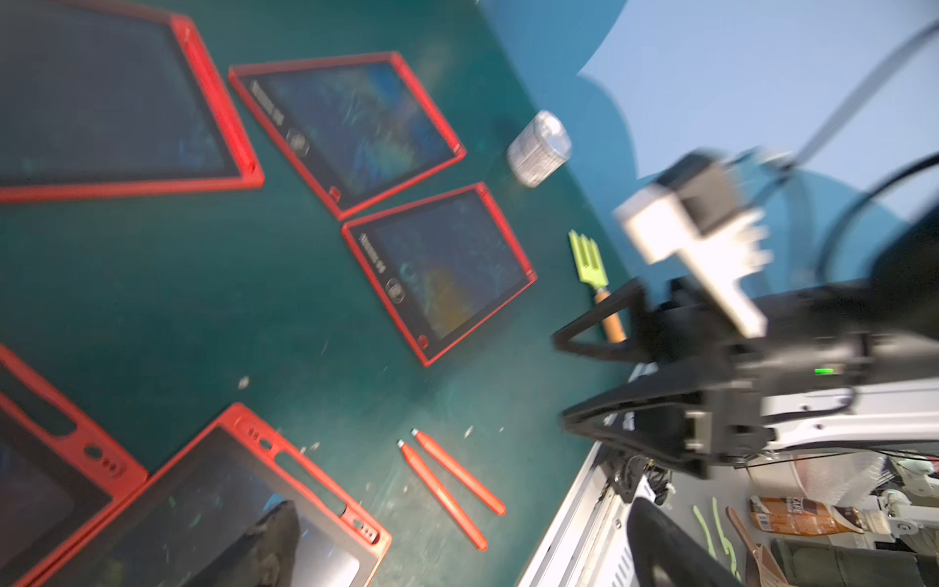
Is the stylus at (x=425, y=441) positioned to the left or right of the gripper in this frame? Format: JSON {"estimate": "left"}
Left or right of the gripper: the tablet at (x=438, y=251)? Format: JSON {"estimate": "left"}
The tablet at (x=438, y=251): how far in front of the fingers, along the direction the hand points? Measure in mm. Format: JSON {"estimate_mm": 281}
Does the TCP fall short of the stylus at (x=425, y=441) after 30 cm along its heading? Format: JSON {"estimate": false}
